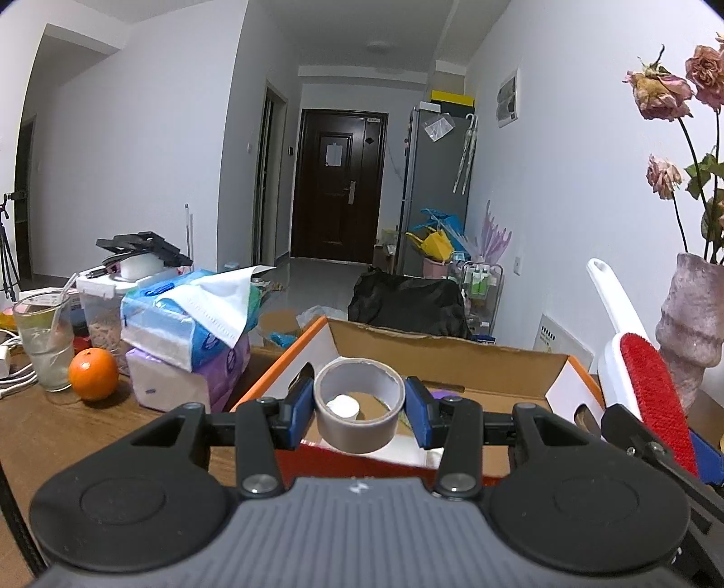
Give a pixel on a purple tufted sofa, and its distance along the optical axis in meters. I can't find the purple tufted sofa in this picture.
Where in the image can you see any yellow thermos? I don't see the yellow thermos anywhere in the frame.
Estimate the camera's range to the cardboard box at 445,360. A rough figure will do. 0.4 m, roughly.
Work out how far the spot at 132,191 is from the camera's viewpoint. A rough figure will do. Close to 2.3 m.
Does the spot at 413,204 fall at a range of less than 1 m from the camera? nope
